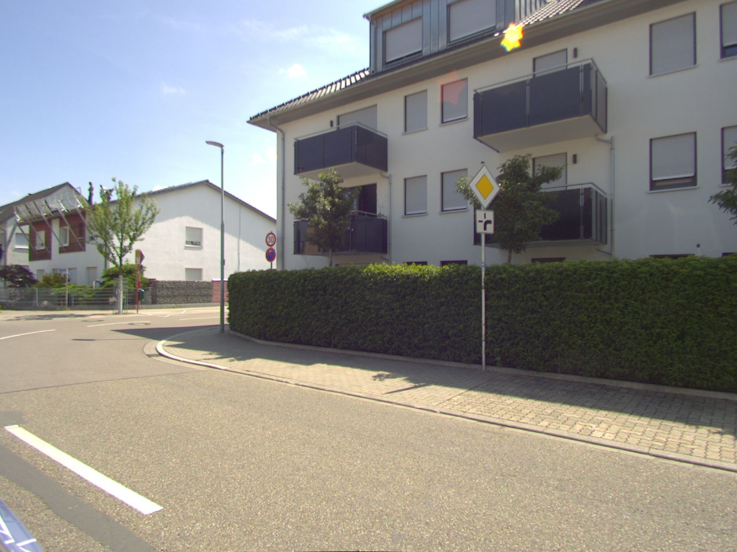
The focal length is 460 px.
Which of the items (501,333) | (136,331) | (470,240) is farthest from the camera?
(136,331)

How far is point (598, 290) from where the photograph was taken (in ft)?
24.3

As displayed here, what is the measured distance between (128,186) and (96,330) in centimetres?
1099

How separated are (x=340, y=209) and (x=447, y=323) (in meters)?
4.35

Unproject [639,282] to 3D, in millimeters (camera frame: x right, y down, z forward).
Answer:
(4061, 100, 7034)

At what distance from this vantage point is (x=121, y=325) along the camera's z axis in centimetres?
1787

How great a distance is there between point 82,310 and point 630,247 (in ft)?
85.8

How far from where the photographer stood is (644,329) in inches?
275

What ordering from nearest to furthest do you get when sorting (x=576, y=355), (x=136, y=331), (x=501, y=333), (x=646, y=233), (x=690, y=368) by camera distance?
(x=690, y=368)
(x=576, y=355)
(x=501, y=333)
(x=646, y=233)
(x=136, y=331)

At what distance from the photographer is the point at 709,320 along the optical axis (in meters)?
6.56

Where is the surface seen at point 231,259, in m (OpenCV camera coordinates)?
(-10.54, -1.27, 35.09)

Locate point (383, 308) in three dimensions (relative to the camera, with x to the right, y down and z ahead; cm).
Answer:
(32, 68, 976)

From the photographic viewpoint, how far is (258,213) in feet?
121

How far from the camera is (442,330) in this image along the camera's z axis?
29.5ft

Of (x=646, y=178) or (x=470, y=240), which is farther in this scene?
(x=470, y=240)

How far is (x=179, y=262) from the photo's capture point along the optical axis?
31576 mm

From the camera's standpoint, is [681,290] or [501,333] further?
[501,333]

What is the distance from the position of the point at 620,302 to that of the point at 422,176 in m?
8.99

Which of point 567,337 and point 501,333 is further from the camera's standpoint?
point 501,333

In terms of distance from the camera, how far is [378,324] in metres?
9.91

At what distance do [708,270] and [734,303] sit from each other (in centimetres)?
53

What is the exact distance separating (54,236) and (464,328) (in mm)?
32779

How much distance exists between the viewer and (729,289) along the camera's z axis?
21.1 feet
